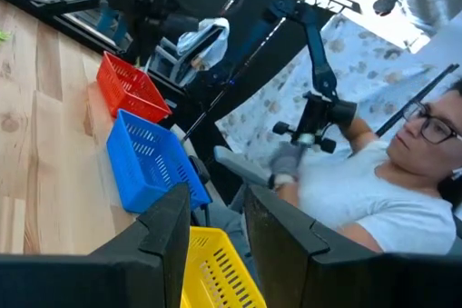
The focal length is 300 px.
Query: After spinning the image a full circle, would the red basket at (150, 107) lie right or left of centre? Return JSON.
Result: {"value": "left"}
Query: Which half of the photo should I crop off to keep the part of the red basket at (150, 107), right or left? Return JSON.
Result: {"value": "right"}
